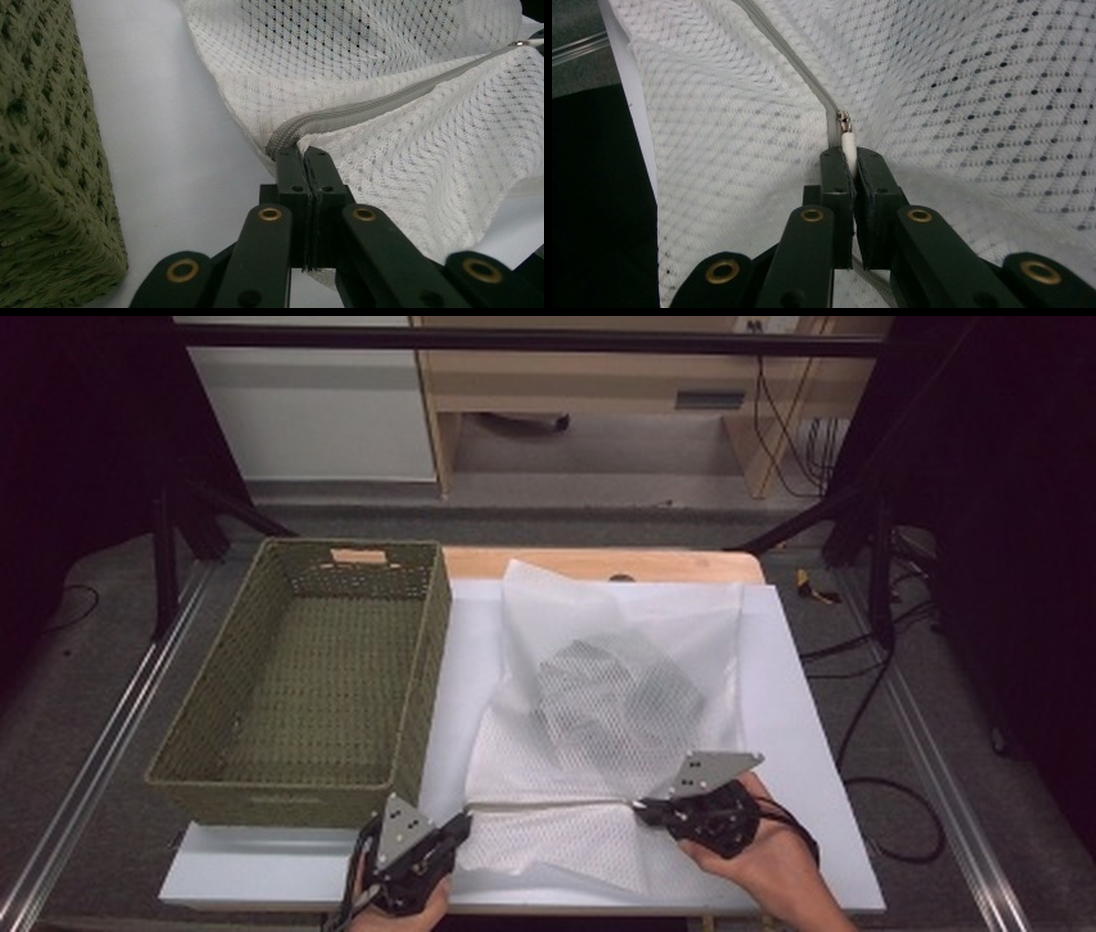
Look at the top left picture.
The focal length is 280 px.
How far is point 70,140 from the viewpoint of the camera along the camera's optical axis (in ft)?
0.341

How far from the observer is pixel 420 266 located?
0.173 ft

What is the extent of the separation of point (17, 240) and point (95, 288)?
47 millimetres

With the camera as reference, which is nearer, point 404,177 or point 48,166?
point 48,166

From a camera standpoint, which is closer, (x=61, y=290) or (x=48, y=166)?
(x=48, y=166)

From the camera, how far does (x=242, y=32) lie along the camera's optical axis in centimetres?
21.5

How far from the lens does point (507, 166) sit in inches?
6.16

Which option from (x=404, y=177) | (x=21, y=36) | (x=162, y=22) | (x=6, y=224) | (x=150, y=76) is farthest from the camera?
(x=162, y=22)

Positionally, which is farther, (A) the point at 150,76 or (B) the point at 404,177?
(A) the point at 150,76

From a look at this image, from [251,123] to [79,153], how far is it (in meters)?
0.075

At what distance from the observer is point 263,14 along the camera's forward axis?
0.214m

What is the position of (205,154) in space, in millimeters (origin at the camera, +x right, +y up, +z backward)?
(-39, 0, -164)

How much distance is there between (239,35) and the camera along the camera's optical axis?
0.705ft

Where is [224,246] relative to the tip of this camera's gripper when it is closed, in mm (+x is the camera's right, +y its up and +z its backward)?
(-33, -37, -19)

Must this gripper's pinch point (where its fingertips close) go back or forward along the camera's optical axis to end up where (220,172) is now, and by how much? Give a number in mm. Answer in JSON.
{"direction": "forward", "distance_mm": 45}

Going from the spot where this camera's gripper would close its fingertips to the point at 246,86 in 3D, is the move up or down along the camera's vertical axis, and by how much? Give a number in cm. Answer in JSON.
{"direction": "up", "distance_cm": 4.8}

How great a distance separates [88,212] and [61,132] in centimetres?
2.8

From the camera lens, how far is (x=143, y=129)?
0.170 meters

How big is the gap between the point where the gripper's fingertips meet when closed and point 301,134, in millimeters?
19

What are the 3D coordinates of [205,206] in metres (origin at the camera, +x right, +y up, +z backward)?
(-0.034, -0.027, -0.144)

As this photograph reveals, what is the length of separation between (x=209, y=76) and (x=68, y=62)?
3.42 inches

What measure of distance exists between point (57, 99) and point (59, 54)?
4.8 centimetres

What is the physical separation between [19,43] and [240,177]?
0.347 feet

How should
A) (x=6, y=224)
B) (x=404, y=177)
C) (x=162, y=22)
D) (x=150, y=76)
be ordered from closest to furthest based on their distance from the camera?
(x=6, y=224), (x=404, y=177), (x=150, y=76), (x=162, y=22)

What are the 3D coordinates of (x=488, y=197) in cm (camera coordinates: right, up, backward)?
(11.4, -2.3, -14.6)

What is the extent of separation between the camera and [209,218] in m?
0.140

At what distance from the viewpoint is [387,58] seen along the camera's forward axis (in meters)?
0.220
